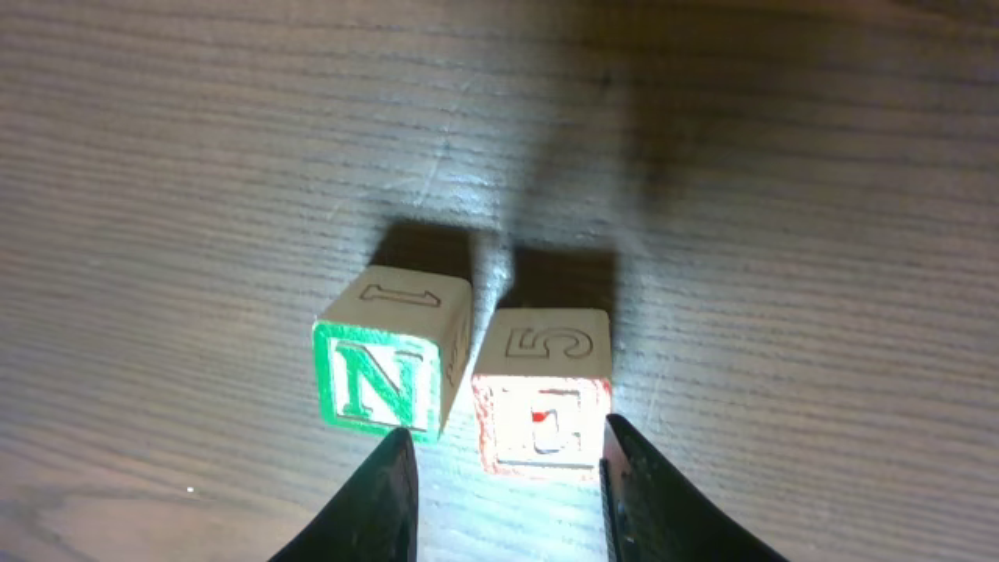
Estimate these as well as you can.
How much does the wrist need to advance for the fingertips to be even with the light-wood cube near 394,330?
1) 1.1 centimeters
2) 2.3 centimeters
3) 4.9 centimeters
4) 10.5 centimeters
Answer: 2
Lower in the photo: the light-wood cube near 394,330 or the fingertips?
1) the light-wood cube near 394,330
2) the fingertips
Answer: 2
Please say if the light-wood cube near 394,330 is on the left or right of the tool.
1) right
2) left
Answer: 2
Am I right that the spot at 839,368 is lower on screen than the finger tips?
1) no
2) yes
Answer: 1
